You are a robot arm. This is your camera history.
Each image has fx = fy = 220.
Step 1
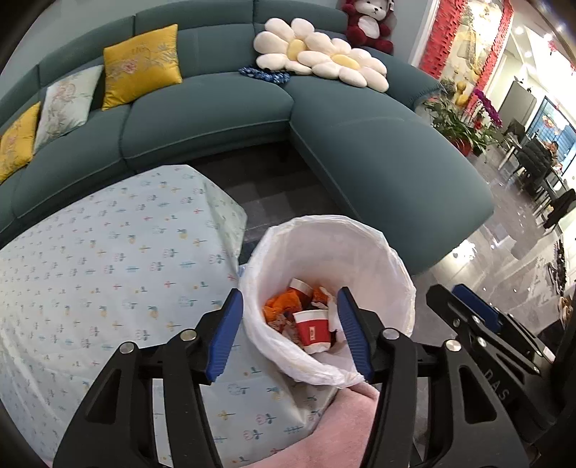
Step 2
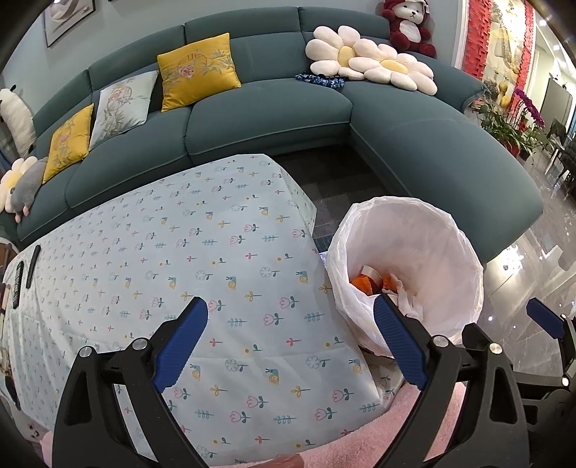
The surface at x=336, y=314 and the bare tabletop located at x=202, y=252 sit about 217 mm from each other.
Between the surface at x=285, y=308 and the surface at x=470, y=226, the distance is 490 mm.
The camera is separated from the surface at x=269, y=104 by 774 mm.
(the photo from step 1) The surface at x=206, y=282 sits 293 mm from the camera.
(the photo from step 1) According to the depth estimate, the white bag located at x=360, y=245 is 369 mm from the camera.
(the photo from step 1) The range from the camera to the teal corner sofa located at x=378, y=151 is 594 mm.
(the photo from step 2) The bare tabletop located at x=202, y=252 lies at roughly 327 mm from the camera.
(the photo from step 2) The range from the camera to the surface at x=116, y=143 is 738 mm.
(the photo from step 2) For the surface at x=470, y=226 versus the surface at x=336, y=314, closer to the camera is the surface at x=336, y=314.
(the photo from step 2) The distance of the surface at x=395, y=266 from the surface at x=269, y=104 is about 740 mm.
